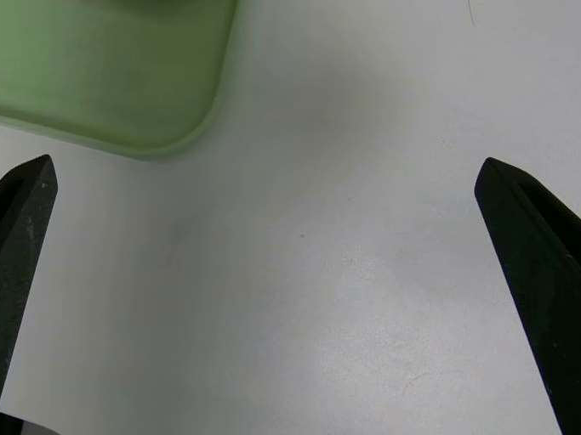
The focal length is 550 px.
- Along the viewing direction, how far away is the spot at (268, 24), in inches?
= 9
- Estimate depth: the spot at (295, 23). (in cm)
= 23
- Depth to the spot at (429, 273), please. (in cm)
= 25
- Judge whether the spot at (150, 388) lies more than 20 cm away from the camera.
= yes
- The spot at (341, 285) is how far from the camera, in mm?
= 247
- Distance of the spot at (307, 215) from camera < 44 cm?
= yes
